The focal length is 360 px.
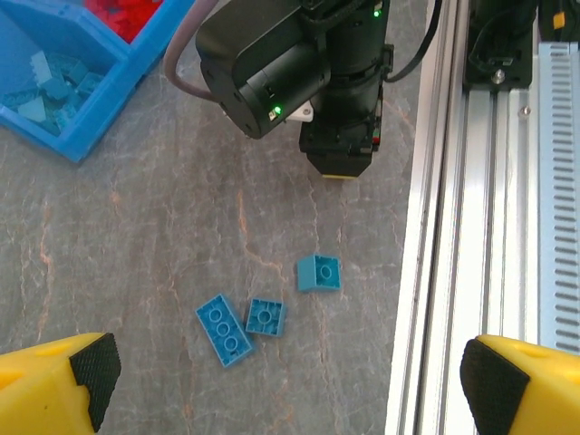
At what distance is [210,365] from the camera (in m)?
0.357

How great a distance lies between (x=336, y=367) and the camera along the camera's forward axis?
1.098 feet

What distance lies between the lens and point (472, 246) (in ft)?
1.155

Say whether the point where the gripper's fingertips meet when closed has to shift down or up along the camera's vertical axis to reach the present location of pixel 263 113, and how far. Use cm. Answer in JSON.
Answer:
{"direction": "up", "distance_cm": 9.5}

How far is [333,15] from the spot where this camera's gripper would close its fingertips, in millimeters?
181

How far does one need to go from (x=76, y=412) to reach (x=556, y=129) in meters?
0.471

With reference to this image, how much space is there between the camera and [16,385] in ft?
0.208

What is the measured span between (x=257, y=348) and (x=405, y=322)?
0.146 m

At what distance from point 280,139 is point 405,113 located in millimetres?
152

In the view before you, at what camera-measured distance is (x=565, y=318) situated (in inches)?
12.36

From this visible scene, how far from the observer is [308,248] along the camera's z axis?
0.382m

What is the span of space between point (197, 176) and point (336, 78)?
9.74 inches

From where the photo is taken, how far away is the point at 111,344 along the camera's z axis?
3.60 inches

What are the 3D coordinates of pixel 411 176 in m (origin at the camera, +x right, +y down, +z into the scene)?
(0.139, -0.046, 0.391)

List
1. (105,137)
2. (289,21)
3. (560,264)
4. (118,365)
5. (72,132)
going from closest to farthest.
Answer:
(118,365) < (289,21) < (560,264) < (72,132) < (105,137)

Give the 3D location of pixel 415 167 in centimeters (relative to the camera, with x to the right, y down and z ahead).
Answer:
(14.4, -5.7, 39.4)

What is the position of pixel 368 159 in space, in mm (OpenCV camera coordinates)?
(73, -52, 315)

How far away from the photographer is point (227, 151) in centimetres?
44.8

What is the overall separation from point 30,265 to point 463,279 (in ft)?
1.650

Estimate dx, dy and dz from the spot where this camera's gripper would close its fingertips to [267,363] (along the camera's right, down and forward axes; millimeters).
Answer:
(-19, 108, 254)

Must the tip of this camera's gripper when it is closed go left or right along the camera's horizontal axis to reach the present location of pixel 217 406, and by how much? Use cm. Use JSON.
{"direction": "left", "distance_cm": 6.6}

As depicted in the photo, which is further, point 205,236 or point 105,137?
point 105,137

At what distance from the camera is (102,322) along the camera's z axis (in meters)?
0.397

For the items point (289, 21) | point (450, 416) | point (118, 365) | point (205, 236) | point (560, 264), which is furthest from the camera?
point (205, 236)

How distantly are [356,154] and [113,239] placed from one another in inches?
12.20

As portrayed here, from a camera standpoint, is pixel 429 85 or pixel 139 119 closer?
pixel 429 85

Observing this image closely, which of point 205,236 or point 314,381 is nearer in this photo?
point 314,381
